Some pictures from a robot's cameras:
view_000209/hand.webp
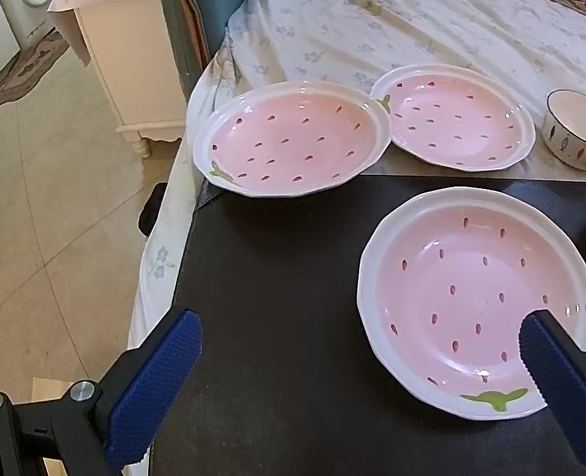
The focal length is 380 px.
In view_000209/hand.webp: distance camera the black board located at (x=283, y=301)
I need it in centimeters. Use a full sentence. The estimated depth of the black board located at (x=283, y=301) from the camera is 29.6 cm.
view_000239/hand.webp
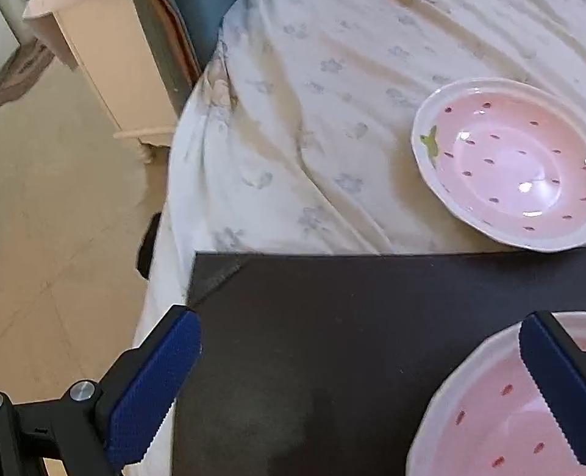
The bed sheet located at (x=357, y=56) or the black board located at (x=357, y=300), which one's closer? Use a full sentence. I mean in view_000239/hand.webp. Looking at the black board located at (x=357, y=300) and the bed sheet located at (x=357, y=56), what sits nearer the lens is the black board.
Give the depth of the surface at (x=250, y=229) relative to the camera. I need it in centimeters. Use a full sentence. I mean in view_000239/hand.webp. Looking through the camera, the surface at (x=250, y=229) is about 29.5 cm away.
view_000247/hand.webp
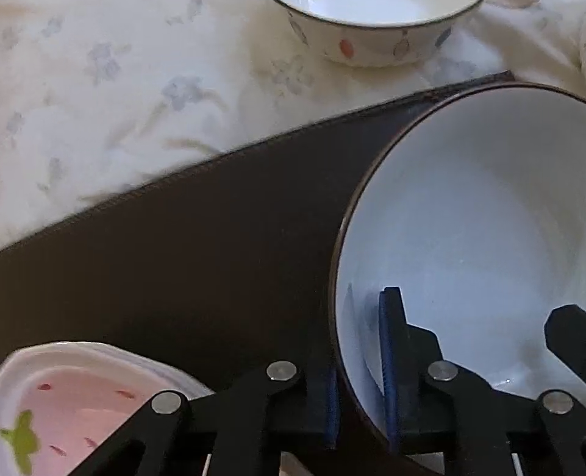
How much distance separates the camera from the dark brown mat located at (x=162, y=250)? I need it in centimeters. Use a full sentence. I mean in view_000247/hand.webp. From the lens, the dark brown mat located at (x=162, y=250) is about 17.5 cm away.
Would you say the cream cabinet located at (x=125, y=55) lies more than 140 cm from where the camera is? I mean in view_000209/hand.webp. no
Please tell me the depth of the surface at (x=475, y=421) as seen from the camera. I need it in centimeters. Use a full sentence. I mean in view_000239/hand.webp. The camera is separated from the surface at (x=475, y=421) by 18.5 cm.
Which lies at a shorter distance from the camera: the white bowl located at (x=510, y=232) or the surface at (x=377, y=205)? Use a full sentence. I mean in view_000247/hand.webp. Comparing the white bowl located at (x=510, y=232) with the surface at (x=377, y=205), the nearer to the camera is the surface at (x=377, y=205).
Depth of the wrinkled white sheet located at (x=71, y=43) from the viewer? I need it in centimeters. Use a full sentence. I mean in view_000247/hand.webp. The distance between the lens and the wrinkled white sheet located at (x=71, y=43) is 20.0 cm.
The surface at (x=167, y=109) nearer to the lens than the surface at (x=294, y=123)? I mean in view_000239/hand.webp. no
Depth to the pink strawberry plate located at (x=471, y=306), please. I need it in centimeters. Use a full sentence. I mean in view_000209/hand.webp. Measured from the camera, the pink strawberry plate located at (x=471, y=306) is 26.9 cm away.
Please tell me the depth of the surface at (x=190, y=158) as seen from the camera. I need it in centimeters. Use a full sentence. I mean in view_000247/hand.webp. The z-distance from the camera to the surface at (x=190, y=158) is 17.7 cm.
